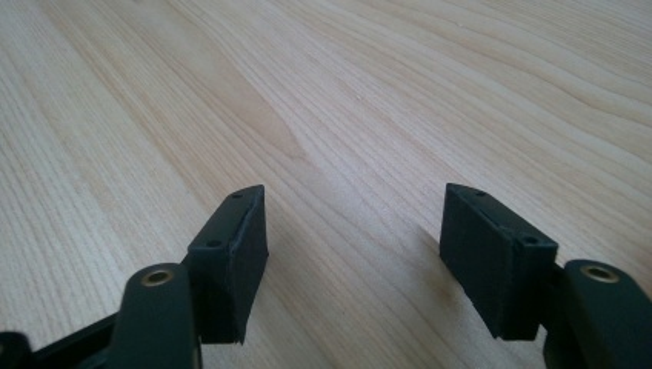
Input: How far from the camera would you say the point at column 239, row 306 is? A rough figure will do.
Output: The depth of the point at column 239, row 306 is 7 centimetres.
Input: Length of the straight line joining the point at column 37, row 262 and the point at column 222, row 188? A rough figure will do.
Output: The 3D distance between the point at column 37, row 262 and the point at column 222, row 188 comes to 6 centimetres.
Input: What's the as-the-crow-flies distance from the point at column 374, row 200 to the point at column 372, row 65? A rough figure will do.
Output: The estimated distance from the point at column 372, row 65 to the point at column 374, row 200 is 7 centimetres.
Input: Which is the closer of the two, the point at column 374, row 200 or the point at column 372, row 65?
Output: In this photo, of the point at column 374, row 200 and the point at column 372, row 65, the one closer to the camera is the point at column 374, row 200.
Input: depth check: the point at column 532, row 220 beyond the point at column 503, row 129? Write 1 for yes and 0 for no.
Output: 0
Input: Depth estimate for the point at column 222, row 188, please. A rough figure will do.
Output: From where the picture was taken, the point at column 222, row 188 is about 12 centimetres away.
